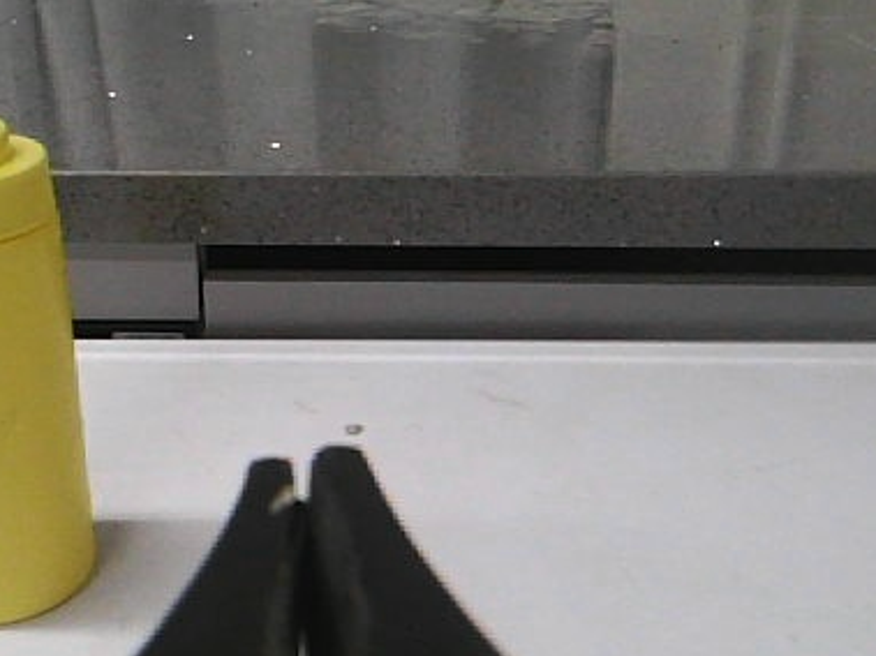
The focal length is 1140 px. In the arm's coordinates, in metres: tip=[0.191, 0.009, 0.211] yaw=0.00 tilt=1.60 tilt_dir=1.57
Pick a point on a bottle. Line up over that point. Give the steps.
Bottle: at (1, 368)
Spot straight below the gripper: below the picture
Error right in the picture ≈ -0.106 m
Error up in the picture ≈ 0.232 m
Picture right, in the arm's axes = (cos(yaw), sin(yaw)) = (cos(0.00), sin(0.00)) = (1.000, 0.000)
Picture up, in the arm's axes = (-sin(yaw), cos(yaw)) = (0.000, 1.000)
Move = error right × picture right + error up × picture up = -0.106 × (1.000, 0.000) + 0.232 × (0.000, 1.000) = (-0.106, 0.232) m
New position = tip + move = (0.191, 0.009) + (-0.106, 0.232) = (0.085, 0.241) m
Length of the move = √((-0.106)² + 0.232²) = 0.255 m
Already lined up (within 0.02 m)? 0.255 ≥ 0.02, so no
